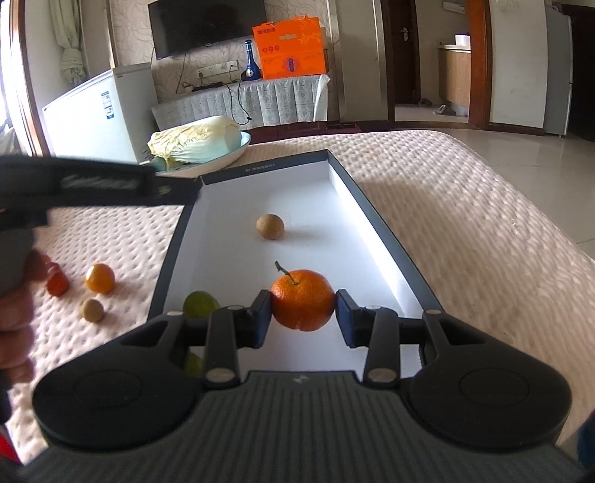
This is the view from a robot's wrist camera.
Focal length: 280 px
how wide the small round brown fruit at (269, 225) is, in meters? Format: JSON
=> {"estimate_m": 0.03}
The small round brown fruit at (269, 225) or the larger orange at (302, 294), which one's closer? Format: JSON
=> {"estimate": "larger orange"}
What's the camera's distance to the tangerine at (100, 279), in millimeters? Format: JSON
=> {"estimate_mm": 216}
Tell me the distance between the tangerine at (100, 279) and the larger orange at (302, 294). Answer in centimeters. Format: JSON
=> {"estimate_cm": 22}
